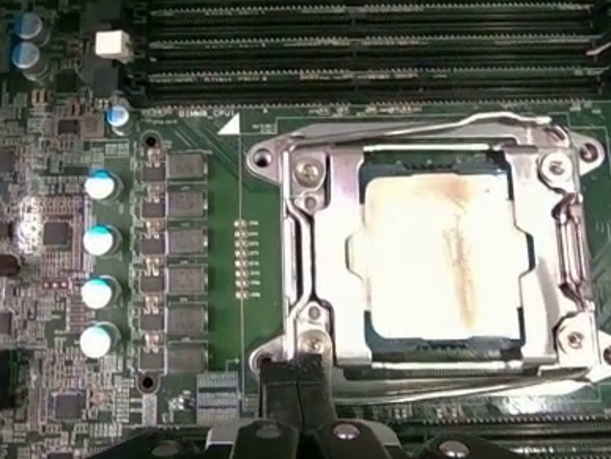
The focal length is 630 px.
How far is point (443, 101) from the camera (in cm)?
18.1
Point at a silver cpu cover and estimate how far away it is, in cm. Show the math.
Location: (438, 267)
Endpoints: (284, 264), (586, 250)
Span in pixels = sqrt((586 - 284)^2 + (264 - 250)^2) = 302 px
Real span ≈ 8.2 cm
Depth = focal length * real span / span in pixels = 630 * 8.2 / 302 = 17.1 cm
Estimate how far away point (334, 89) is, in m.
0.182
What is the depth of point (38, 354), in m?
0.169
